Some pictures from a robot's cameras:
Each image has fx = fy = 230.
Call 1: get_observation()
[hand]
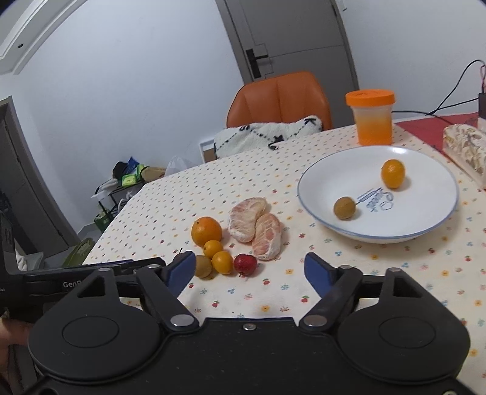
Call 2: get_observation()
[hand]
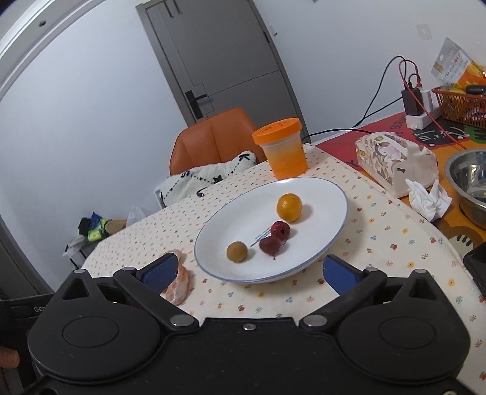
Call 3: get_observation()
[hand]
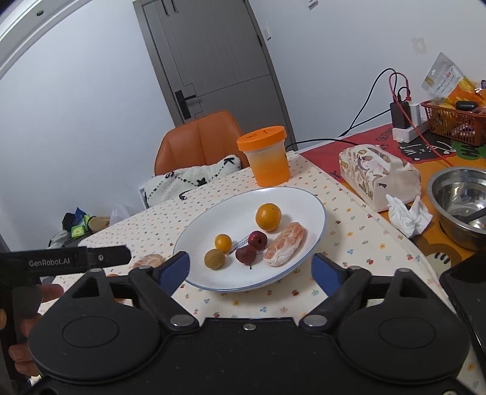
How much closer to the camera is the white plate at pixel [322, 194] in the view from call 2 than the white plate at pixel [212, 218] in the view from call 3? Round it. 6 centimeters
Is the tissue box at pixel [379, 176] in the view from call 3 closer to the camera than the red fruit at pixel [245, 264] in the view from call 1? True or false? false
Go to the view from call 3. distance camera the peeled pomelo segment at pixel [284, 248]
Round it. ~26 centimeters
